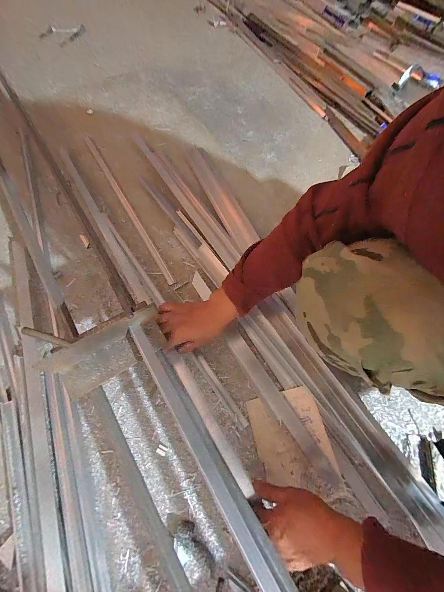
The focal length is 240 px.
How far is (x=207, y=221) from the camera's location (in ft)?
2.121

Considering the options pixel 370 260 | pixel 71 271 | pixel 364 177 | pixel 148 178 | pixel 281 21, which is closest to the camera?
pixel 370 260

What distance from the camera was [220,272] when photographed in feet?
1.888

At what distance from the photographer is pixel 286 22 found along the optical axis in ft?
4.079

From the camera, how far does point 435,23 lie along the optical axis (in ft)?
3.675

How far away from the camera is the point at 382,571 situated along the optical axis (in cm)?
26.3

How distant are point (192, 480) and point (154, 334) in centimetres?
27.3

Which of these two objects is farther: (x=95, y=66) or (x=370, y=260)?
(x=95, y=66)

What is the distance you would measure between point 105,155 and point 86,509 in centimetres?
87.2

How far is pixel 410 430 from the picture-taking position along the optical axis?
500mm

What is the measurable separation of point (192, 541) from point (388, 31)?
2024 mm

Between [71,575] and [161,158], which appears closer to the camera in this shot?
[71,575]

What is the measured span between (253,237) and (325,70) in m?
0.953

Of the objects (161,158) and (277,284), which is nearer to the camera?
(277,284)

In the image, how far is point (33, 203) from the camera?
622 millimetres

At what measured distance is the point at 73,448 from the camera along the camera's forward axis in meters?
0.434

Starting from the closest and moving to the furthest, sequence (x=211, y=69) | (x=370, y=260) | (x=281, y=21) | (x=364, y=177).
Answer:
(x=370, y=260) < (x=364, y=177) < (x=211, y=69) < (x=281, y=21)

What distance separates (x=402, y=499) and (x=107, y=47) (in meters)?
1.805

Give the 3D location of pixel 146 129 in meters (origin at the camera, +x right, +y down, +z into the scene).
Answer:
(-0.256, -0.567, 0.824)

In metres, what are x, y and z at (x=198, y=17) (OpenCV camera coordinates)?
(-0.120, -1.459, 1.268)

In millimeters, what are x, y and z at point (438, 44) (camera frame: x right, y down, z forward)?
(925, -1073, 1034)

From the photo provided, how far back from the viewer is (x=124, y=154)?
2.478 feet

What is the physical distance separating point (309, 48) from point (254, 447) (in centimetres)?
159.5
